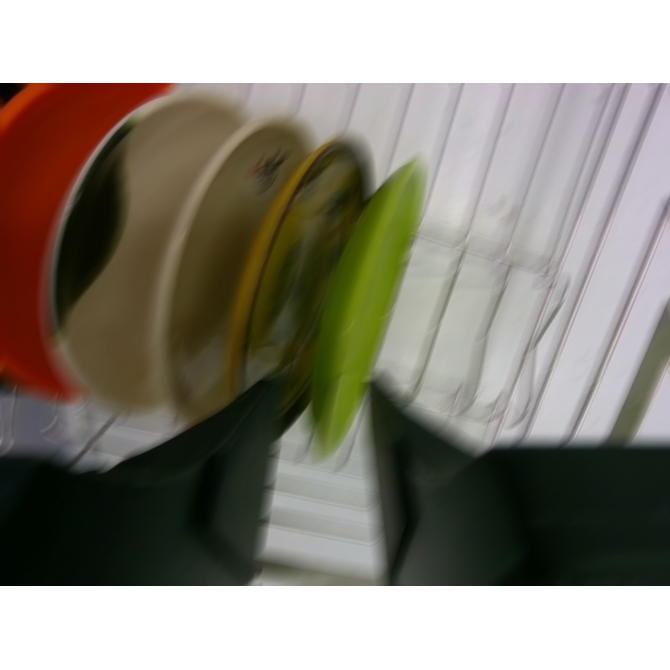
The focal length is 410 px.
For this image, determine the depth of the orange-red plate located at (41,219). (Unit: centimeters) Approx. 14.1 cm
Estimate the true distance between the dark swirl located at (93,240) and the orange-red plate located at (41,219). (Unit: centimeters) Approx. 1.8 cm
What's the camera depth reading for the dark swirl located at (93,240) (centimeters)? Approx. 14.2 cm
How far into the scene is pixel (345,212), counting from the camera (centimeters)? Approx. 22.6 cm
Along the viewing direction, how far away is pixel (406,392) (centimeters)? Approx. 28.5 cm
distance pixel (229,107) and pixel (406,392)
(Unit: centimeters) Approx. 20.0 cm
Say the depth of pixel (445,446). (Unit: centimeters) Approx. 8.2 cm
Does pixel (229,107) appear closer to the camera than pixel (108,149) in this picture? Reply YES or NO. NO
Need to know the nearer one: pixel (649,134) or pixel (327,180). Pixel (327,180)
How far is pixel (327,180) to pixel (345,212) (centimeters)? Approx. 3.7 cm
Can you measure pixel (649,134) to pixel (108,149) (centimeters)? Approx. 33.4 cm
